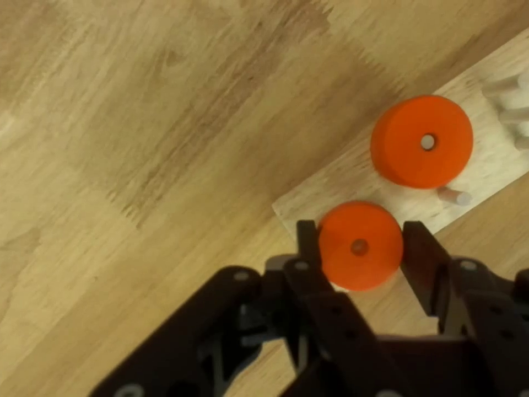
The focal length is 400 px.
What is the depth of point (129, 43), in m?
0.18
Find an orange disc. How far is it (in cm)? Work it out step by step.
Pixel: (422, 134)
Edge pixels: (371, 141), (473, 141)
Size in pixels = 473 − 371 = 102 px
Actual size ≈ 3.9 cm
Depth = focal length × actual size / size in pixels = 400 × 3.9 / 102 = 15.3 cm
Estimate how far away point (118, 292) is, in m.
0.20
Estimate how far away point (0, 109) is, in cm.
18.6
